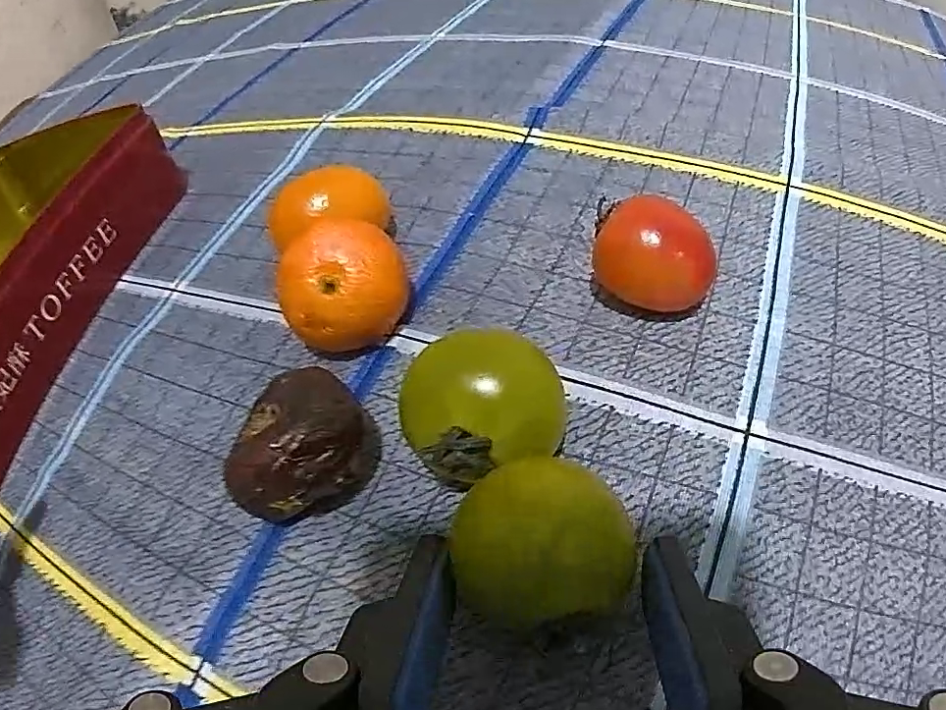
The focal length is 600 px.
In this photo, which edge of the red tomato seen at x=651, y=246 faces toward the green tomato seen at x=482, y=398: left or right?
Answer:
Left.
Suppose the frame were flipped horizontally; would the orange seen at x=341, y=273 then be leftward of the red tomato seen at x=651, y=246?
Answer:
No.
